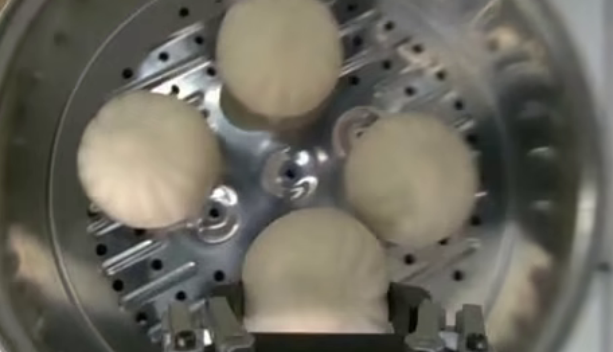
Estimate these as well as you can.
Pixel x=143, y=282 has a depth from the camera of 25.1 cm.
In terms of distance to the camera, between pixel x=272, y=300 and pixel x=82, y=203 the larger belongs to pixel x=82, y=203.
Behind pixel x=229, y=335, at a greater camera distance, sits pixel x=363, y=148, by 10.8 cm.
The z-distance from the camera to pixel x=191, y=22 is 28.3 cm.
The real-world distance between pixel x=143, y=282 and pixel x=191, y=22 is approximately 16.3 cm.
